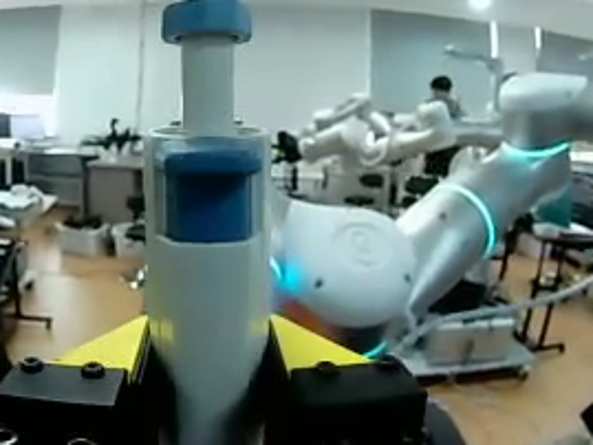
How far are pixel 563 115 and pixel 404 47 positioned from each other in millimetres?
5088

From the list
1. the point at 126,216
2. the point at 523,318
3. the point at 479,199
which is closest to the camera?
the point at 479,199

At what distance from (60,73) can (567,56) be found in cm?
649.4

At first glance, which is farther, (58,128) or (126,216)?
(58,128)

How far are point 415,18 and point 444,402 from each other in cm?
449.3

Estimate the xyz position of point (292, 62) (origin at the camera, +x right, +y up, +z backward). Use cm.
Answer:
(-1.7, 176.7, -501.4)

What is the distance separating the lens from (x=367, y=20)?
198.02 inches

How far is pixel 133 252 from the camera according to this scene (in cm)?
358.9

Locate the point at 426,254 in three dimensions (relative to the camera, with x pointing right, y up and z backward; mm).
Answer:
(134, -35, -469)

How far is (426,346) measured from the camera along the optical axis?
2.20 metres

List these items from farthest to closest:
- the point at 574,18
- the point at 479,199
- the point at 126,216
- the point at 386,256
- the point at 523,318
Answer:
the point at 574,18 > the point at 126,216 > the point at 523,318 > the point at 479,199 > the point at 386,256

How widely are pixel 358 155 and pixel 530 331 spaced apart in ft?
5.91

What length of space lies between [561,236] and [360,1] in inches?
143.36

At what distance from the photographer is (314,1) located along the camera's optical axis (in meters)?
4.74

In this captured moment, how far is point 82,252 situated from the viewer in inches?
139.70

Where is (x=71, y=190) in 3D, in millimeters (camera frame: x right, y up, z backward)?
(-2573, 319, -4951)

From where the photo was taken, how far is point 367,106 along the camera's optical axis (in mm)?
2692

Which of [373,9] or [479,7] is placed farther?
[373,9]

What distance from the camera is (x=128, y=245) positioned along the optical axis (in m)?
3.53

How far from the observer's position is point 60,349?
7.038 ft

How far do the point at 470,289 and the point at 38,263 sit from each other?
303.1 centimetres

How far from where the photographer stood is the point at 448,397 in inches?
80.38
